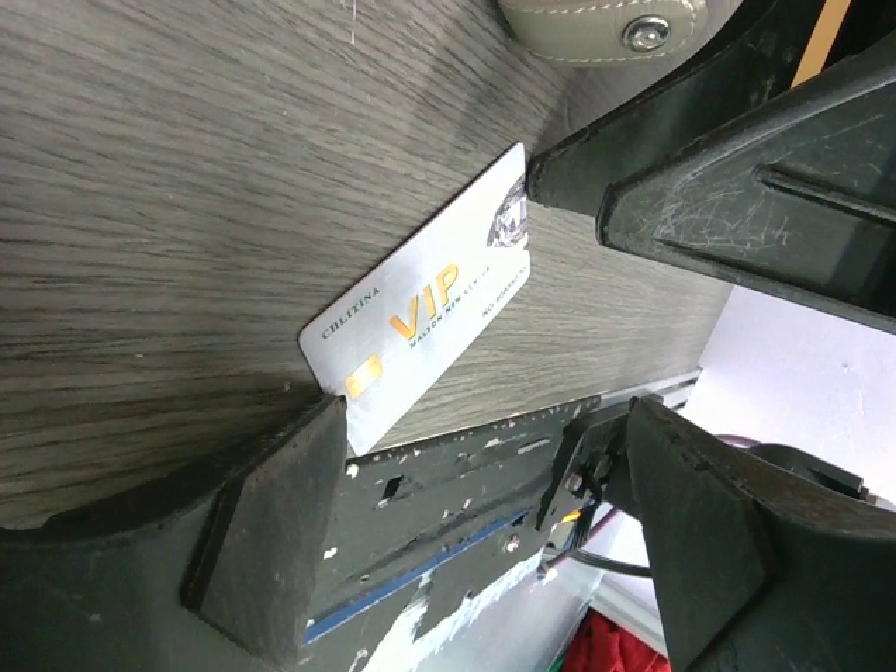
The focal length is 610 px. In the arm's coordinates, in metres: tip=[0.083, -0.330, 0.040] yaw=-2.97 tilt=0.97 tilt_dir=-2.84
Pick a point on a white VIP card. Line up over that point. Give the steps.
White VIP card: pixel (394, 331)
Spot straight below the gripper: (389, 363)
Error right in the image ~ 0.003 m
Error up in the image ~ 0.010 m
Image right, in the arm's axes = (cos(yaw), sin(yaw)) = (cos(-2.97), sin(-2.97)) = (-0.985, -0.171)
Image up, in the arm's axes = (-sin(yaw), cos(yaw)) = (0.171, -0.985)
Move = error right * image right + error up * image up = 0.003 * (-0.985, -0.171) + 0.010 * (0.171, -0.985) = (-0.001, -0.010) m
Goal = tip + move = (0.083, -0.330) + (-0.001, -0.010) = (0.082, -0.340) m
Distance to move = sqrt((-0.001)**2 + (-0.010)**2) = 0.010 m
Lined up to begin with (within 0.02 m)? 0.010 < 0.02, so yes
